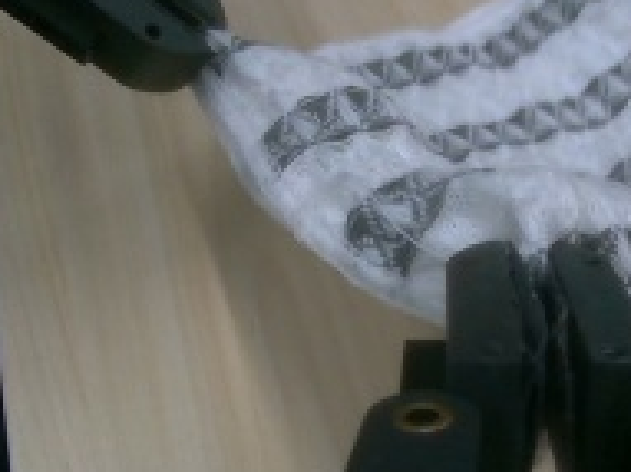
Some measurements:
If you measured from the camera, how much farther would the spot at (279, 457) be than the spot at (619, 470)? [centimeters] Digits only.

9

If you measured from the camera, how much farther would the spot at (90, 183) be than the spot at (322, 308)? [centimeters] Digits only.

4

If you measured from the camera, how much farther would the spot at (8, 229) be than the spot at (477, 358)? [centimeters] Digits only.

13

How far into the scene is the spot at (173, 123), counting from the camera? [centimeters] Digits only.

22

